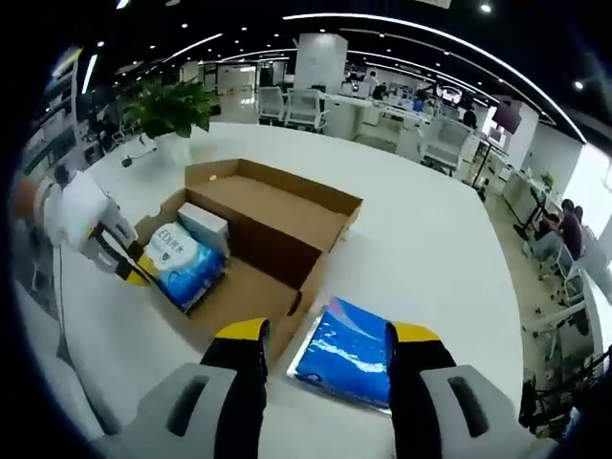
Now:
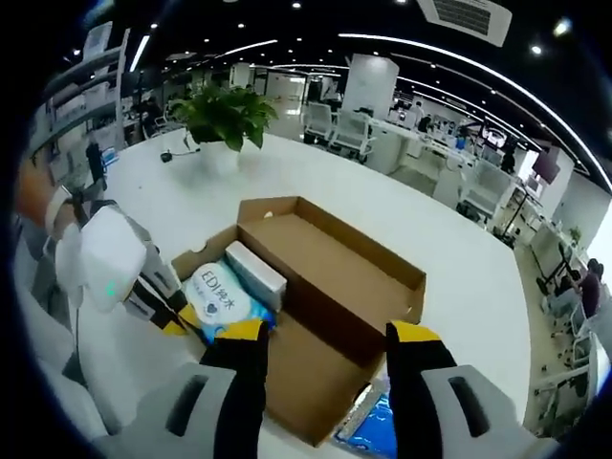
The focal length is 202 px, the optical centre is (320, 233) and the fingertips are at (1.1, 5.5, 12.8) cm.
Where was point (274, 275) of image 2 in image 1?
[217, 221]
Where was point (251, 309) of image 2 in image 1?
[197, 250]
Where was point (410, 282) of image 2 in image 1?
[347, 210]
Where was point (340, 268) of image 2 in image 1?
[277, 205]
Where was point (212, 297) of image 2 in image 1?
[166, 248]
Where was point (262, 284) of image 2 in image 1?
[206, 229]
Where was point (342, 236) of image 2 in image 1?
[281, 183]
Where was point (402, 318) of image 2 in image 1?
[337, 238]
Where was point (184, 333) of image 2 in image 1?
[145, 283]
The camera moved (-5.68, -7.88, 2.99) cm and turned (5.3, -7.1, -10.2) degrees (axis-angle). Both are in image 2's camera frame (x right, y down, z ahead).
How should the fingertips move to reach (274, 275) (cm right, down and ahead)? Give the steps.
Match in image 1: (217, 221)
Lens distortion: too large to triangulate
Depth ≈ 27.8 cm
Right of the camera ≈ -6.6 cm
Down from the camera ≈ 6.0 cm
From the fingertips = (right, down, depth) − fingertips = (-6.6, 6.0, 27.8) − (1.1, 5.5, 12.8) = (-7.7, 0.5, 15.0) cm
Between the fingers? no
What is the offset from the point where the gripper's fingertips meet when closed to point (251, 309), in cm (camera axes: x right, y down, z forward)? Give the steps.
Match in image 1: (197, 250)
Lens distortion: too large to triangulate
Depth ≈ 23.6 cm
Right of the camera ≈ -9.0 cm
Down from the camera ≈ 9.8 cm
From the fingertips = (right, down, depth) − fingertips = (-9.0, 9.8, 23.6) − (1.1, 5.5, 12.8) = (-10.1, 4.3, 10.8) cm
Between the fingers? no
